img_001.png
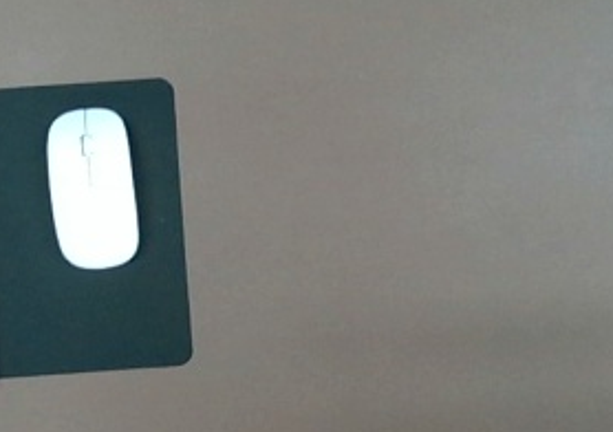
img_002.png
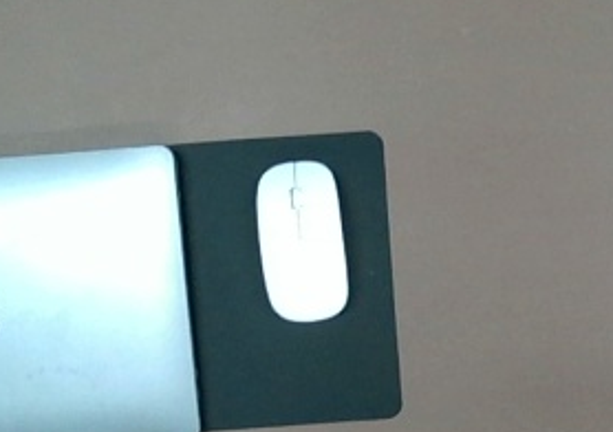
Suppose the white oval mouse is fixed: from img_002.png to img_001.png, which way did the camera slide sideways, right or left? right
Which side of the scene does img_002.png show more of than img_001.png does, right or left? left
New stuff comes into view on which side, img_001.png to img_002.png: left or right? left
